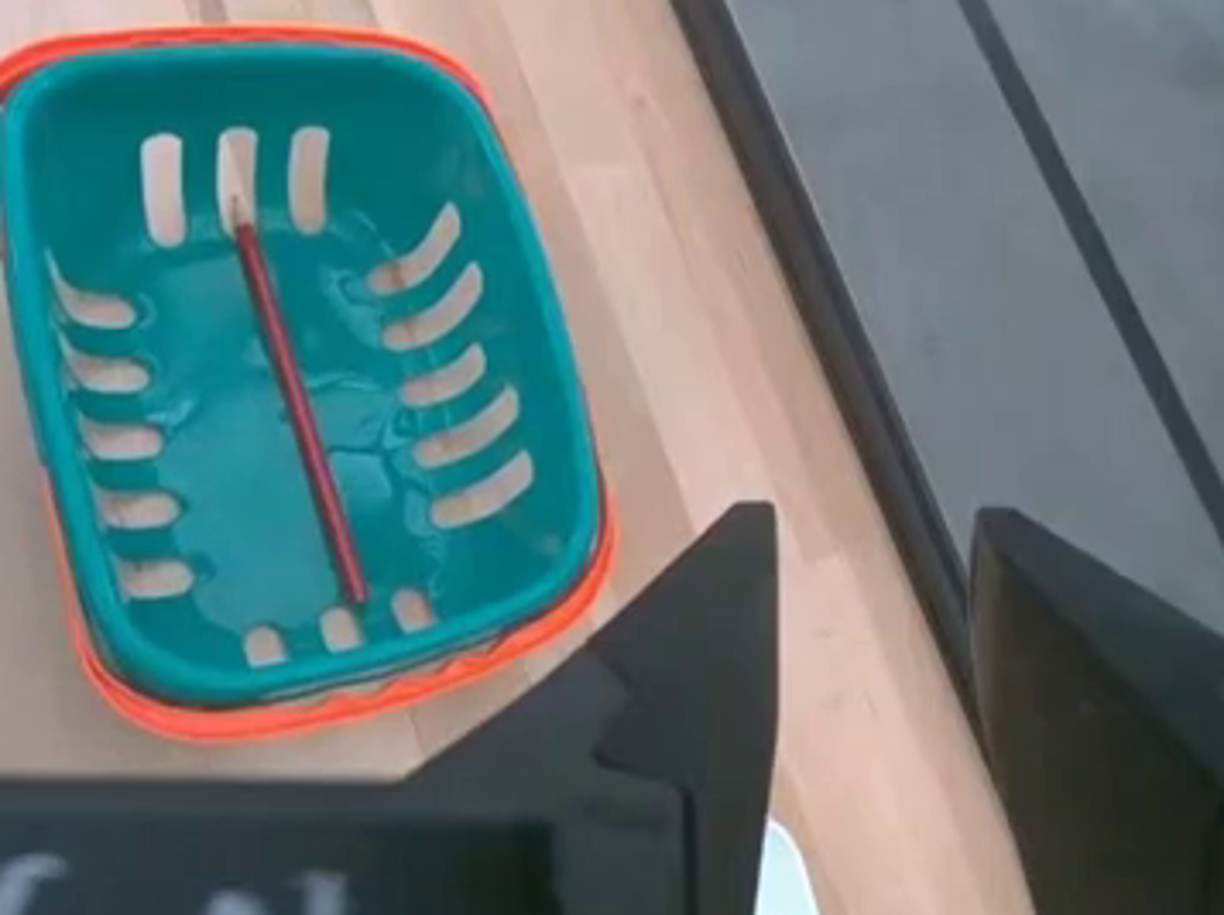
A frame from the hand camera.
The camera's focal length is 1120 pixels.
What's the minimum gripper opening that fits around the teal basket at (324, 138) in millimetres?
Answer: about 160 mm
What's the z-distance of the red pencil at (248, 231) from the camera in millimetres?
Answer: about 453 mm
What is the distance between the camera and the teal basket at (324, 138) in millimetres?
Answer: about 439 mm
